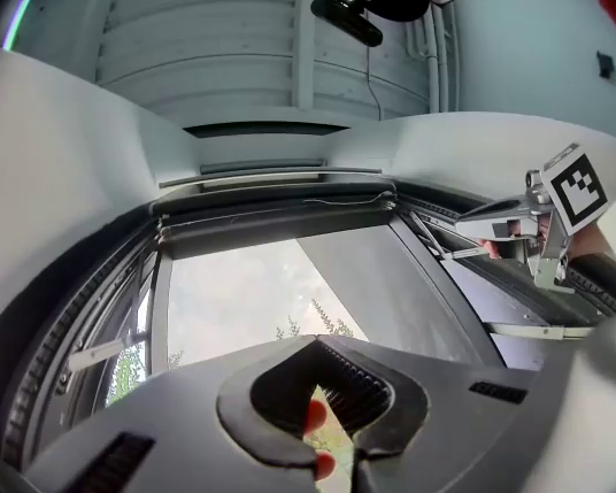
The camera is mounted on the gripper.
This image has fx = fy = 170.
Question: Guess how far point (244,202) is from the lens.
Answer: 15.1 inches

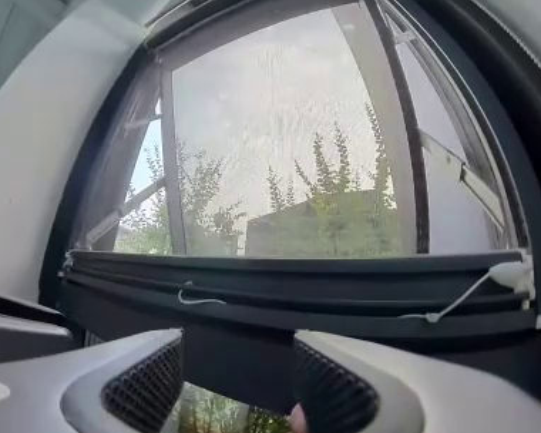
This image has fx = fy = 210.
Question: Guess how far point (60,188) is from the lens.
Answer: 13.5 inches

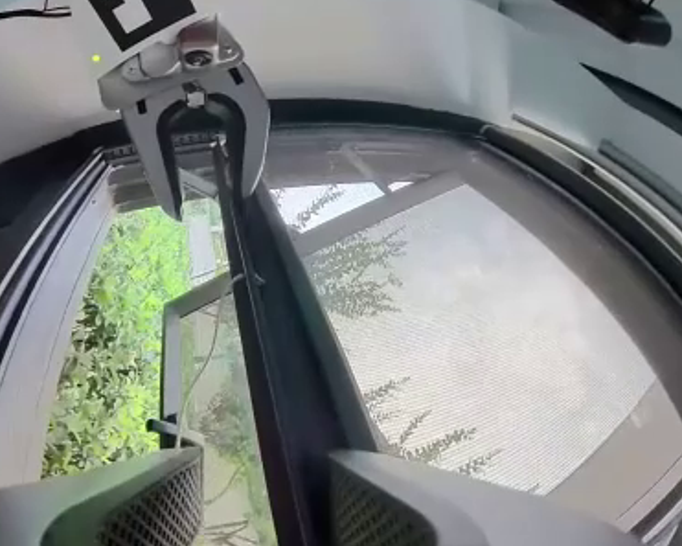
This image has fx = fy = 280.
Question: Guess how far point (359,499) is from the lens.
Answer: 2.7 inches

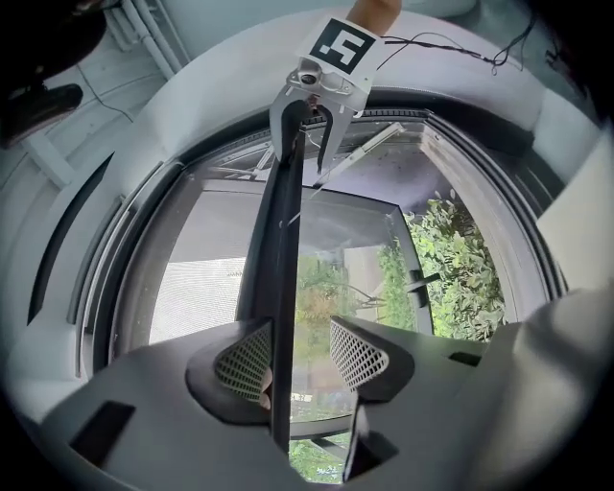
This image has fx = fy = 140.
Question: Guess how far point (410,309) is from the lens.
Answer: 14.5 inches

